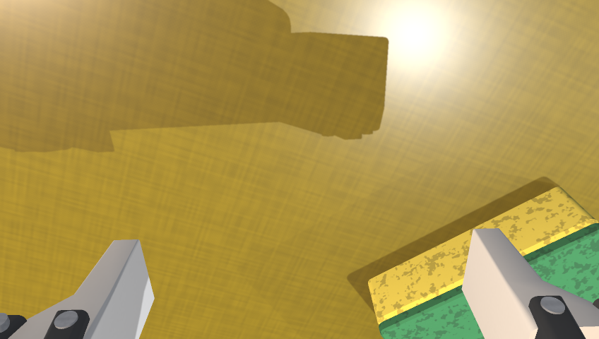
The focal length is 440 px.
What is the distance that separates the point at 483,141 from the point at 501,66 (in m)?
0.04

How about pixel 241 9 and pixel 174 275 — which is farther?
pixel 174 275

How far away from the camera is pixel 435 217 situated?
0.22m

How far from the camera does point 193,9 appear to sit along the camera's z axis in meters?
0.17

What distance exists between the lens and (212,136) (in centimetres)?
19.3

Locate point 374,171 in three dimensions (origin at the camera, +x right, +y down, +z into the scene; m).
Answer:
(0.035, 0.001, 0.205)

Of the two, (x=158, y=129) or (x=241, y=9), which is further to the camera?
(x=158, y=129)

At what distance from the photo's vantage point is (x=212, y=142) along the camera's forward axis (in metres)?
0.19

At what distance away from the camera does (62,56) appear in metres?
0.17

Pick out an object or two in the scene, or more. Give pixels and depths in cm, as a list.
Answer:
- sponge (439, 271): 21.2 cm

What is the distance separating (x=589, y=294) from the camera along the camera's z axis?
0.648 ft

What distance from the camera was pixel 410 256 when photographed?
0.755ft

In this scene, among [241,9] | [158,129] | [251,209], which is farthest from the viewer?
[251,209]

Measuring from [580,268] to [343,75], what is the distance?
0.431ft

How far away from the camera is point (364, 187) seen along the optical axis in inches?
8.21

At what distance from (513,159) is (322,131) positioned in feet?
0.30

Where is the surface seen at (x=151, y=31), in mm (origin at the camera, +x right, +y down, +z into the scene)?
(-57, -53, 170)

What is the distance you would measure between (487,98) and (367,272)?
10.6 centimetres
